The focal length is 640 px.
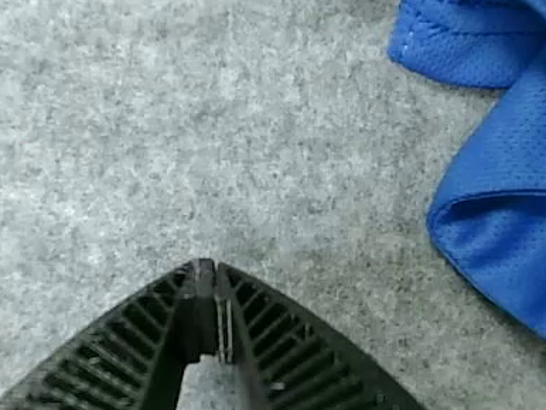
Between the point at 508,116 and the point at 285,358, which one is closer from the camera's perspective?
the point at 285,358

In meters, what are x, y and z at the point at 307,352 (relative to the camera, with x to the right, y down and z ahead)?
(0.005, 0.023, 0.100)

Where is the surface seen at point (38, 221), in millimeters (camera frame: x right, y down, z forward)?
(-49, 3, 134)

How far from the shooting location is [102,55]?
0.136 meters

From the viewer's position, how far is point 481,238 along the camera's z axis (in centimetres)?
13.5

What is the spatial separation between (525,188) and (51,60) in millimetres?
101

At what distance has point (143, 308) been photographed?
110 mm

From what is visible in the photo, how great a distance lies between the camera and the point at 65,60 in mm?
135

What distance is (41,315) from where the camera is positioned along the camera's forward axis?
13.4cm

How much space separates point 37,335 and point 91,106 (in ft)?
0.162

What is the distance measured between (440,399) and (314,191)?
4.9 centimetres

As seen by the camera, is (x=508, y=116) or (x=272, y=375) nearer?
(x=272, y=375)

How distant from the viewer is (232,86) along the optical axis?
0.136m

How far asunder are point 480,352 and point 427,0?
0.237ft

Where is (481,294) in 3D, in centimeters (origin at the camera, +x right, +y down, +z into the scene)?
(4.3, 1.8, 13.7)

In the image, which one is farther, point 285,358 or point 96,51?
point 96,51

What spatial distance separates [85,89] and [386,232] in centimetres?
7.1

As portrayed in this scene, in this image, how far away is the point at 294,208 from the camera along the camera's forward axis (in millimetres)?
135

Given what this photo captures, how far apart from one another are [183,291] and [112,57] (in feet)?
0.181

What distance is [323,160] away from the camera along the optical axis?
136 mm

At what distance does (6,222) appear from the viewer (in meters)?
0.134
